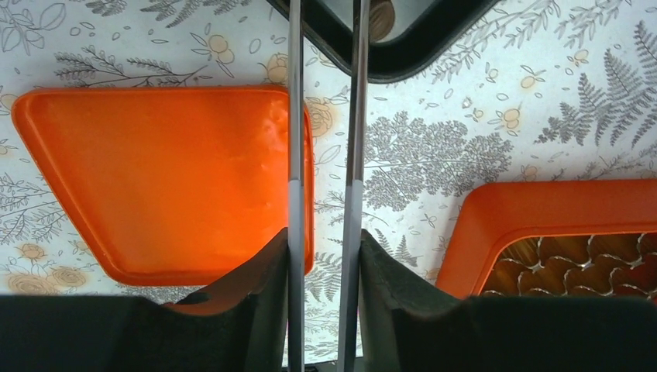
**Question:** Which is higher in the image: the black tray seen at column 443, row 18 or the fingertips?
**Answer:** the black tray seen at column 443, row 18

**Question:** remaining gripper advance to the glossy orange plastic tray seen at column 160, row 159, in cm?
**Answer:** 8.8 centimetres

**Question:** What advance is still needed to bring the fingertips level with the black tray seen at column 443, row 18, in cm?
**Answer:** 11.0 centimetres

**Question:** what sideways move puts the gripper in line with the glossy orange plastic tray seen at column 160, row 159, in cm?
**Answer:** left 12.0 centimetres

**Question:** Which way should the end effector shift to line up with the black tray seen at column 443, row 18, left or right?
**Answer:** right

